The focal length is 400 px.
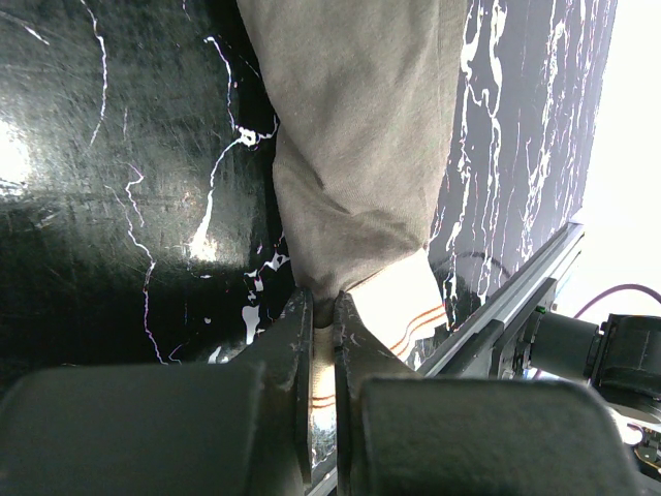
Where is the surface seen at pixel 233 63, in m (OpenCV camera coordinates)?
(-0.028, -0.053, 0.113)

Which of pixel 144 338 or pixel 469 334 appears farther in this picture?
pixel 469 334

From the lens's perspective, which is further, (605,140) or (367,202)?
(605,140)

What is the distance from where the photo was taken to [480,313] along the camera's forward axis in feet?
1.114

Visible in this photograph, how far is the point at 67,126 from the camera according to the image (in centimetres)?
8.5

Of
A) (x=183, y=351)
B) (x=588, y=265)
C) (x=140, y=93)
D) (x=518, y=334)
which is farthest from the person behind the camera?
(x=588, y=265)

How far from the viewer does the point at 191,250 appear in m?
0.114

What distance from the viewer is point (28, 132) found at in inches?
3.17

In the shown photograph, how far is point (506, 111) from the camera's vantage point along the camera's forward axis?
28.1 cm

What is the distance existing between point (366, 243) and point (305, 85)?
5.4cm

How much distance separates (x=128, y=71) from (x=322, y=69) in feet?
0.180

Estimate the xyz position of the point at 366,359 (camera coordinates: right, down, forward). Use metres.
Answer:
(0.007, 0.023, 0.088)

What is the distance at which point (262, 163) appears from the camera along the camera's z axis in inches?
5.03

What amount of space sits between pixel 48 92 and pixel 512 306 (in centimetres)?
39.6

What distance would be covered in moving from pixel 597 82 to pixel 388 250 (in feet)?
1.739

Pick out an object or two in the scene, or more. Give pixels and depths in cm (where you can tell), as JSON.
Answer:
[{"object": "striped band", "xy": [413, 310]}, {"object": "cloth", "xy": [362, 155], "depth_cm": 13.1}]

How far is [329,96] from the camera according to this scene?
4.86 inches

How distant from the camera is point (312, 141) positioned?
0.406 ft
